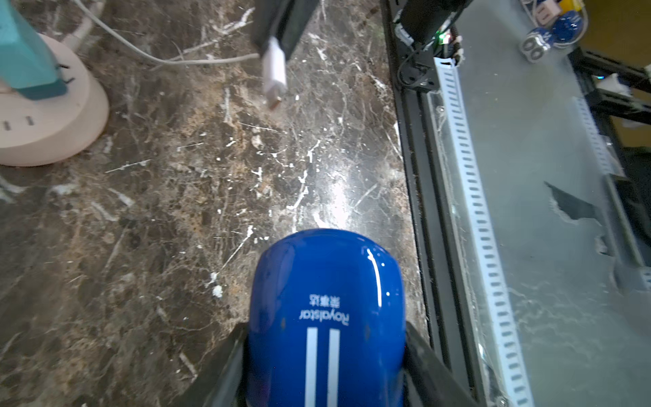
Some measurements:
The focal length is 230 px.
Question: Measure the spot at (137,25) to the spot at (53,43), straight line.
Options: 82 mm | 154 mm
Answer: 82 mm

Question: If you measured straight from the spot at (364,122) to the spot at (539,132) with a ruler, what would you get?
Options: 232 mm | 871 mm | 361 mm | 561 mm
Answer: 361 mm

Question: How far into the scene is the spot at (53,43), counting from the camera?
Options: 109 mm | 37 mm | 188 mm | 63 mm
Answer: 188 mm

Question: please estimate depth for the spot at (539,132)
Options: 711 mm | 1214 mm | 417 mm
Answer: 417 mm

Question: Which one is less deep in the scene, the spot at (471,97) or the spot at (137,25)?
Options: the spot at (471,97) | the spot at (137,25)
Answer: the spot at (137,25)

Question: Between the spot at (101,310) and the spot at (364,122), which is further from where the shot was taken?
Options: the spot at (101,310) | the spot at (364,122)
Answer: the spot at (364,122)

